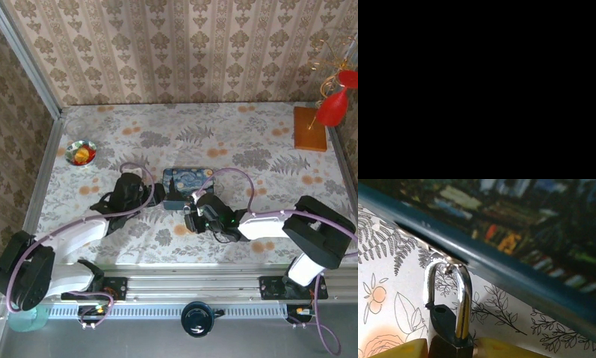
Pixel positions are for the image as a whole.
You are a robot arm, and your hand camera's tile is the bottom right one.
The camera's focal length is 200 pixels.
distance, fingertips to the padlock at <448, 352>:
2cm.
